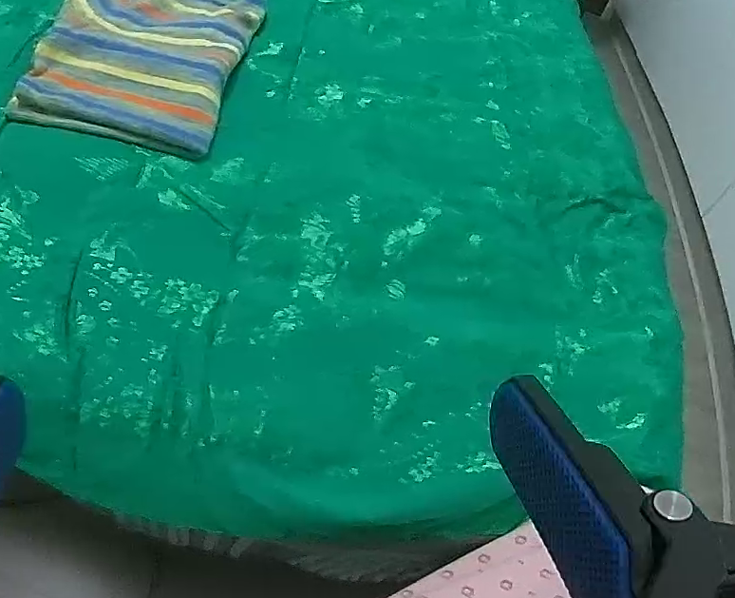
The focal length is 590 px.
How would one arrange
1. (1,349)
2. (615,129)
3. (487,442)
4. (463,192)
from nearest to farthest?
(1,349) → (487,442) → (463,192) → (615,129)

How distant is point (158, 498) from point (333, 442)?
124 millimetres

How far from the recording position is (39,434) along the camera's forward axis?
1.115 ft

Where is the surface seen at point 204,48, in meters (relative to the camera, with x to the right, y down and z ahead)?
(-0.157, -0.248, 0.526)

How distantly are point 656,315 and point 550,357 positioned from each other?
0.459 feet

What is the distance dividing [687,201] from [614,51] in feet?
2.62

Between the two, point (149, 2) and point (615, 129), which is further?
point (615, 129)

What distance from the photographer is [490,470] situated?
1.315 feet

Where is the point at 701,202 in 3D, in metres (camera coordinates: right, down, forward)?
(0.937, -0.224, 1.417)

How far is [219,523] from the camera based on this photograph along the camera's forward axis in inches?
14.43

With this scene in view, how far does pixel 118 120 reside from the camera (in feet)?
1.48

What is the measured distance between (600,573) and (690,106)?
5.968 ft

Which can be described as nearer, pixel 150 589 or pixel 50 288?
pixel 50 288

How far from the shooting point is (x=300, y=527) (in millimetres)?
371

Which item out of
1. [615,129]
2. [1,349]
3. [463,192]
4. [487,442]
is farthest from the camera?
[615,129]

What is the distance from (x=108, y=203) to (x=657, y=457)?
18.69 inches

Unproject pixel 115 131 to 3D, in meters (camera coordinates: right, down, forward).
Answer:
(-0.215, -0.142, 0.455)

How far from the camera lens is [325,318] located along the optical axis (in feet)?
1.42

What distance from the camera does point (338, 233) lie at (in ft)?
1.56

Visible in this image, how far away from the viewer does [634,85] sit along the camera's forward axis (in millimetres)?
1833

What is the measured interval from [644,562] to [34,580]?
816mm

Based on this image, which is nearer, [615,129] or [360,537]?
[360,537]

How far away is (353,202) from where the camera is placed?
0.50m
